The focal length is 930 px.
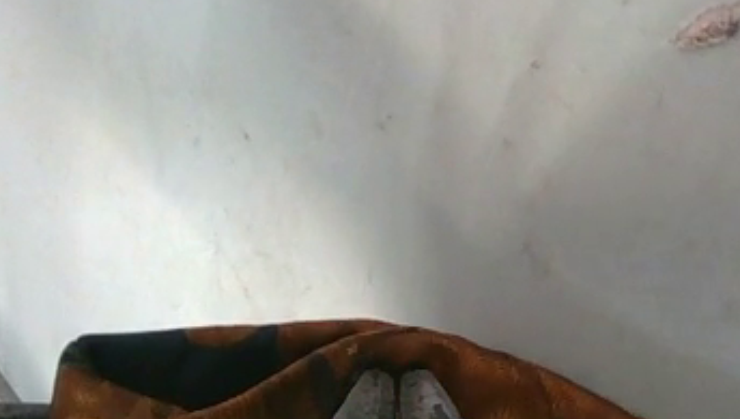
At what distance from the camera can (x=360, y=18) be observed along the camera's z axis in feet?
0.506

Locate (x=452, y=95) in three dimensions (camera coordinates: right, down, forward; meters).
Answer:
(0.013, -0.017, 0.144)

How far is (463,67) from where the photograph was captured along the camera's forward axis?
0.141 meters

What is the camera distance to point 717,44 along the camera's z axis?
111 millimetres

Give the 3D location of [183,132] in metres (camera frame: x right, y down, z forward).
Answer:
(-0.040, -0.016, 0.204)

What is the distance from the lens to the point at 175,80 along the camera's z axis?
20.0cm

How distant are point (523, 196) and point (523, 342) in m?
0.024

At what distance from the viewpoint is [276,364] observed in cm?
13.8

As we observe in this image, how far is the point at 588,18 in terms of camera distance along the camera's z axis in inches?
4.84

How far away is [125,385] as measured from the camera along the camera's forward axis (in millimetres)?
131

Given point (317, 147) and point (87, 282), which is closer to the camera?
point (317, 147)

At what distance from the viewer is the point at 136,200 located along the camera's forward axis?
0.228 m

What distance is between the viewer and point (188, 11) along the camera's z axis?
190mm

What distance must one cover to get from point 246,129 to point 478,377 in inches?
2.87

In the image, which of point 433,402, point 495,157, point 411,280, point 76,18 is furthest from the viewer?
point 76,18

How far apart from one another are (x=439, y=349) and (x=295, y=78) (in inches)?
2.27

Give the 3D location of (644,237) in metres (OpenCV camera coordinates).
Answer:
(0.037, 0.004, 0.125)

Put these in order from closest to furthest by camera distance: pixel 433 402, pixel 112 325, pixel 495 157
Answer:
pixel 433 402 < pixel 495 157 < pixel 112 325

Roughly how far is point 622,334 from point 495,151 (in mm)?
33

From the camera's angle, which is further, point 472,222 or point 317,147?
point 317,147

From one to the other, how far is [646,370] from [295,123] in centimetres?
7.9

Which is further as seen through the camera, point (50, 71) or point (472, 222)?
point (50, 71)
